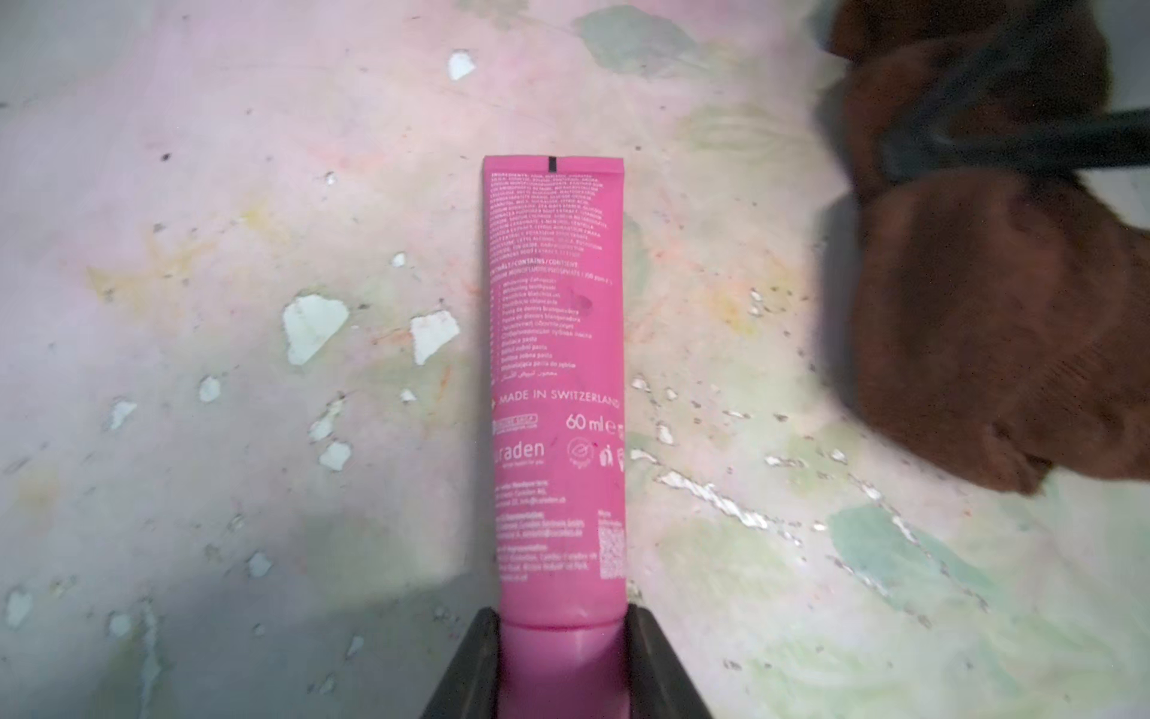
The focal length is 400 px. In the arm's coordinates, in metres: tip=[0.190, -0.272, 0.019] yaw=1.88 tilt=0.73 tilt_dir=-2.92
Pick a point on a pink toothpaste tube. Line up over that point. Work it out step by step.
Pink toothpaste tube: pixel (557, 385)
Where the gripper would land: (563, 611)
Offset right in the picture ≈ -0.002 m
Offset up in the picture ≈ 0.048 m
Picture right, in the arm's axes = (cos(yaw), sin(yaw)) = (cos(1.88), sin(1.88)) = (-0.304, 0.953)
Picture up, in the arm's axes = (-sin(yaw), cos(yaw)) = (-0.953, -0.304)
Move = offset right · picture right + offset up · picture up = -0.002 · (-0.304, 0.953) + 0.048 · (-0.953, -0.304) = (-0.045, -0.016) m
New position = tip + move = (0.190, -0.272) + (-0.045, -0.016) = (0.145, -0.288) m
Length of the move = √((-0.045)² + (-0.016)²) = 0.048 m
Lined up to begin with (within 0.02 m)? 0.048 ≥ 0.02, so no
